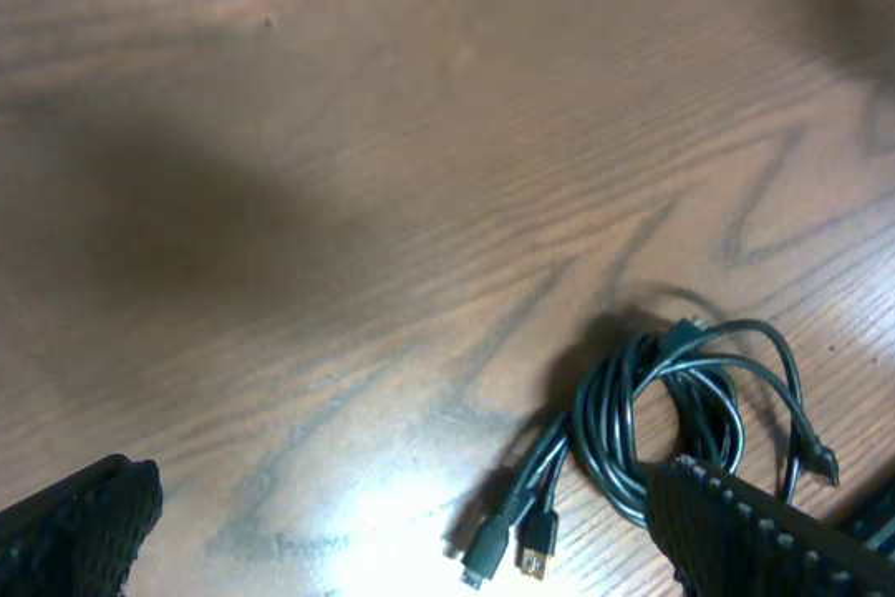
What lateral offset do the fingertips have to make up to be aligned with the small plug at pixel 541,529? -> Right 0.065 meters
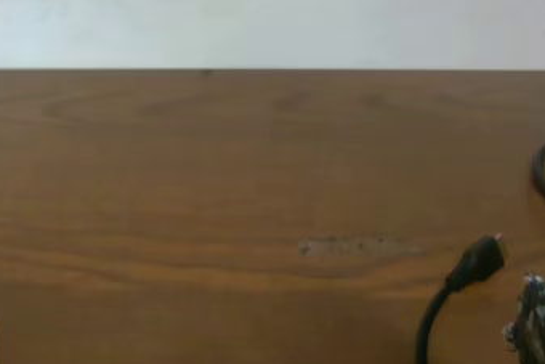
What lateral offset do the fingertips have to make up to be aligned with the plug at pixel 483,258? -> Right 0.151 meters
